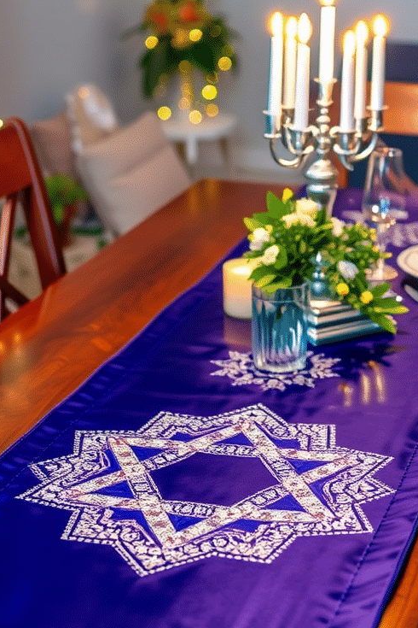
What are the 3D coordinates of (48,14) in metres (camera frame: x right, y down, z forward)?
(-0.64, -1.20, 4.78)

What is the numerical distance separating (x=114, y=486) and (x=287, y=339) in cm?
38

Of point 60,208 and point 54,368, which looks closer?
point 54,368

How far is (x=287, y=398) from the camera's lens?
1.46 metres

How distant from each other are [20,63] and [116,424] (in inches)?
134

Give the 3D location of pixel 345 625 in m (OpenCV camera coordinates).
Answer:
(0.11, 0.26, 0.99)

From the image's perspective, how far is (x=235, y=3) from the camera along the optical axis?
19.5 feet

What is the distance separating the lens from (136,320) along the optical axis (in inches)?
68.3

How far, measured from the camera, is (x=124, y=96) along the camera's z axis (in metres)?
5.69

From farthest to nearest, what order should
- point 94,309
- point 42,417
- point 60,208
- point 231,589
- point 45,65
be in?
1. point 45,65
2. point 60,208
3. point 94,309
4. point 42,417
5. point 231,589

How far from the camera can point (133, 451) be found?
4.31 feet

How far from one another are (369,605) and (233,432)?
38cm

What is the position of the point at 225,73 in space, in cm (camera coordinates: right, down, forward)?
(9, -122, 604)

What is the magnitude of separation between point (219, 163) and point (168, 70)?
87cm

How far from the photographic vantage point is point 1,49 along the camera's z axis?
439 cm

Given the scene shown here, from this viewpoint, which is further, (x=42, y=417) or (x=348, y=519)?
(x=42, y=417)

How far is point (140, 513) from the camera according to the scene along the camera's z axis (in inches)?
46.5

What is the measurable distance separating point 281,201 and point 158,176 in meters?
2.30

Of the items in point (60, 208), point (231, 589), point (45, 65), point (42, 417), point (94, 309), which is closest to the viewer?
point (231, 589)

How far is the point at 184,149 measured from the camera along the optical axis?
237 inches

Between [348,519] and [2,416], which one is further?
[2,416]

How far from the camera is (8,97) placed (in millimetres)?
4489

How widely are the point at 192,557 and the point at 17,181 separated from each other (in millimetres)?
1123
